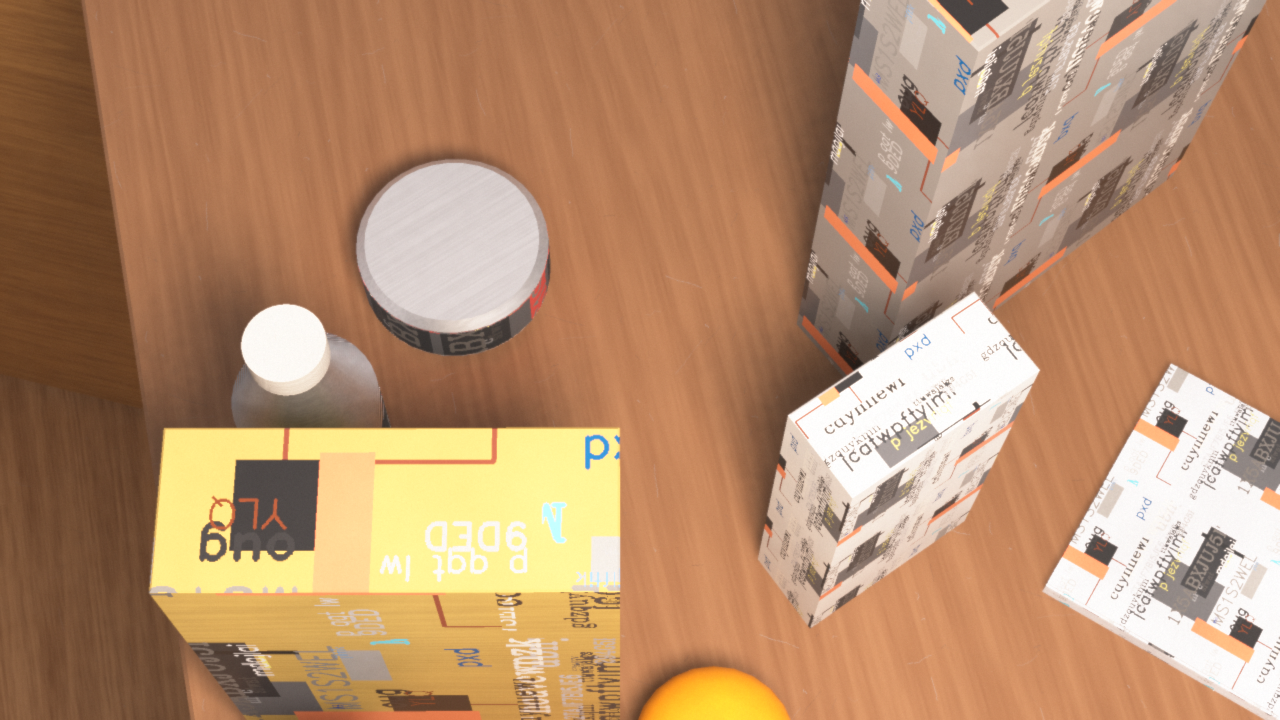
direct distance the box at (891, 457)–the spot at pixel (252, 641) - 236mm
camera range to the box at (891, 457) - 719mm
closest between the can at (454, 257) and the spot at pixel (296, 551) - the spot at pixel (296, 551)
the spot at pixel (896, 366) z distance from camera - 733mm
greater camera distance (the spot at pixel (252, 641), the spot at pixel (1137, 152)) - the spot at pixel (1137, 152)
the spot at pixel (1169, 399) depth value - 907mm
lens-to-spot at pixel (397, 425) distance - 910mm
